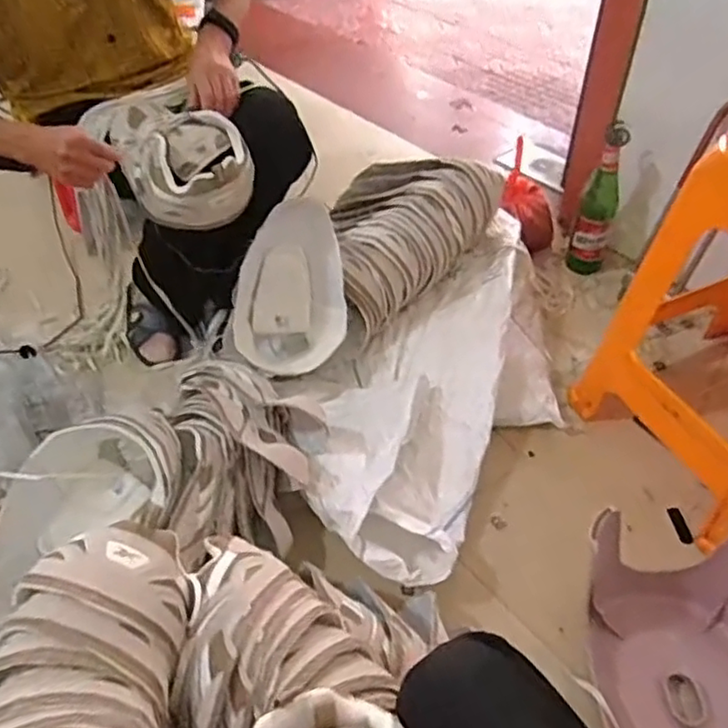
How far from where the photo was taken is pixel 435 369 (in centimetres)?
106.4

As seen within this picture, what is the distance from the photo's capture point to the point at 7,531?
832 millimetres

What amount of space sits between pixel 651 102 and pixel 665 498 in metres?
0.691

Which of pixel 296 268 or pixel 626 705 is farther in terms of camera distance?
pixel 296 268

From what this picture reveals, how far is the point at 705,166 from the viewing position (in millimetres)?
758

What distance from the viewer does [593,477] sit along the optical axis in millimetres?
1036

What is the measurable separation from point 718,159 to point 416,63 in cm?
172.2

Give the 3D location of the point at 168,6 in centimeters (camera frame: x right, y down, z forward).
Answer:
(-32.7, -59.9, 110.8)

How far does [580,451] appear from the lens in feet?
3.486

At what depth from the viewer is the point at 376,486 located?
2.930 feet

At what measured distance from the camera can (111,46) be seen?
108.5cm

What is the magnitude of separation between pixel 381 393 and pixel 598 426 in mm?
364

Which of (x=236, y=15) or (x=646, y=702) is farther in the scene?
(x=236, y=15)

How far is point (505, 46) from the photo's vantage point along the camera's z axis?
2.371 metres

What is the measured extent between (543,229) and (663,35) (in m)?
0.414

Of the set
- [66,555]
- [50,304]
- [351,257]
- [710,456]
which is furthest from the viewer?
[50,304]

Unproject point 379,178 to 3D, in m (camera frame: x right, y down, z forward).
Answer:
(0.028, -0.338, 1.207)

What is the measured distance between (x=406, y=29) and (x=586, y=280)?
161.6 cm

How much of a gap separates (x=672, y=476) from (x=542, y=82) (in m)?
1.501

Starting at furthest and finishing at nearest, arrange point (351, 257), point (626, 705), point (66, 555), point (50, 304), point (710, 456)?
point (50, 304)
point (351, 257)
point (710, 456)
point (626, 705)
point (66, 555)

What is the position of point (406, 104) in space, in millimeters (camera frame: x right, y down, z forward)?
(135, -817, 2082)

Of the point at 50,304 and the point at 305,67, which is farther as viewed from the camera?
the point at 305,67

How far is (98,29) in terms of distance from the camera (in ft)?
3.486
